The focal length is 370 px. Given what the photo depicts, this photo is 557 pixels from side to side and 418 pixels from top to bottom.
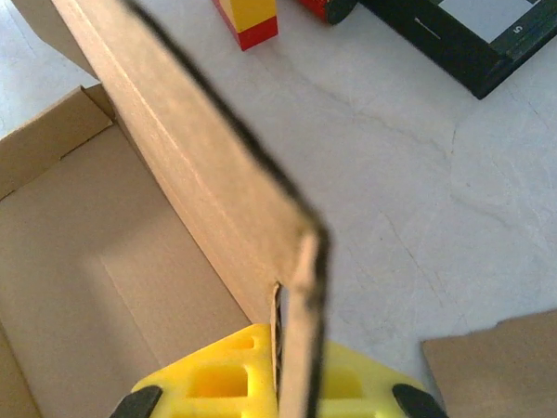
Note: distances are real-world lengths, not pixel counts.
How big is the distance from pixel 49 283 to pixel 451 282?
0.254 m

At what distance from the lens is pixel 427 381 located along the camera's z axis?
210 millimetres

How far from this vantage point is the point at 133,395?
0.202 ft

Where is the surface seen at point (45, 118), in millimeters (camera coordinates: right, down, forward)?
(-148, -58, 227)

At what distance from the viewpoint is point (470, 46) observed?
23.2cm

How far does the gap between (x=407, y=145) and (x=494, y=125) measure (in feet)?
0.199

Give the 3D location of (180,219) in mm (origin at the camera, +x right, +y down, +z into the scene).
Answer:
(-63, 7, 235)

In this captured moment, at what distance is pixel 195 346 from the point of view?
21.9cm

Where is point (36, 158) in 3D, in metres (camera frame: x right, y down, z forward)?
(-0.164, -0.034, 0.242)

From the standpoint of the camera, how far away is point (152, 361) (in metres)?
0.216

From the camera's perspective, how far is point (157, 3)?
11.85 inches

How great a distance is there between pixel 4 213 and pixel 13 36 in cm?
16.3

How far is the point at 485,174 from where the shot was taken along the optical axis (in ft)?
0.791

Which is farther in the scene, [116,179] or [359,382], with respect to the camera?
[116,179]

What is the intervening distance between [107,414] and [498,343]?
229mm

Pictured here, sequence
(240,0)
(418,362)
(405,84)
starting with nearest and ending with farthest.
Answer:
(418,362) < (240,0) < (405,84)

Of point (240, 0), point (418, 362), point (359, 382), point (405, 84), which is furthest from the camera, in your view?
point (405, 84)

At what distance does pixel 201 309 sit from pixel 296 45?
204mm

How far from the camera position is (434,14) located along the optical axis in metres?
0.236

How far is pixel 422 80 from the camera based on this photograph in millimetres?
263

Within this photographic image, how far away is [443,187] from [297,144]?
0.331 feet

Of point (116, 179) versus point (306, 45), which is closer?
point (116, 179)
